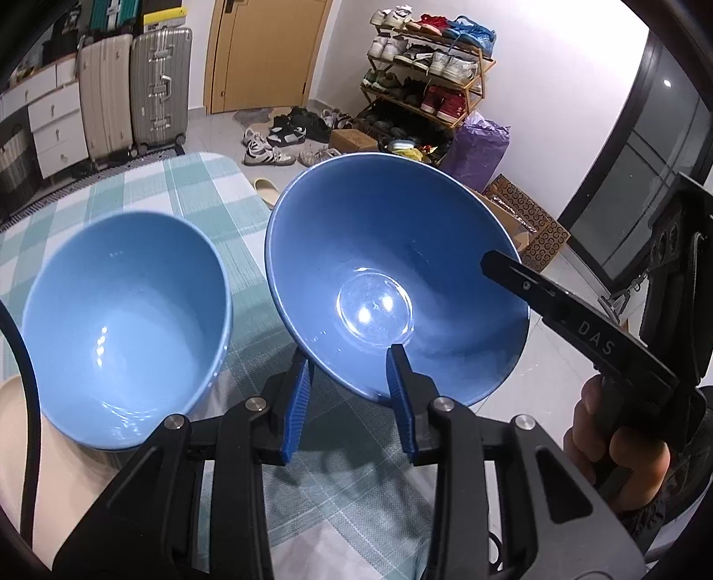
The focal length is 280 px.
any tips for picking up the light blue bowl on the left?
grip it gently by the rim

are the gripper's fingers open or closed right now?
the gripper is open, with a clear gap between its two fingers.

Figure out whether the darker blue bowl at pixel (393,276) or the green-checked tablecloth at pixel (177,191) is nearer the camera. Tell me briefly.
The darker blue bowl.

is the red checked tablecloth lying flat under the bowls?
it's green and white checked, not red

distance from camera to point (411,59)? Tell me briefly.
Around 1.3 m.

